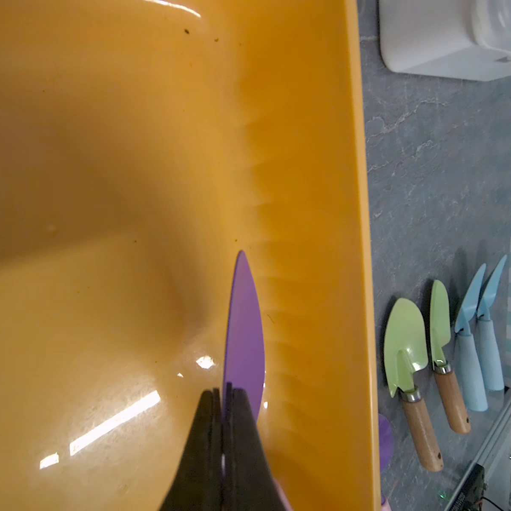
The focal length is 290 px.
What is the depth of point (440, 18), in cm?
20.5
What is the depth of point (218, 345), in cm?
17.7
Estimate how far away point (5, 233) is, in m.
0.116
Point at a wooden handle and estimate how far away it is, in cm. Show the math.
Location: (447, 380)
Edges: (444, 374), (463, 433)
Apparent size = sqrt((463 - 444)^2 + (433 - 374)^2) = 62 px
Physical size ≈ 7.8 cm
Depth = focal length * physical size / apparent size = 290 * 7.8 / 62 = 36.5 cm
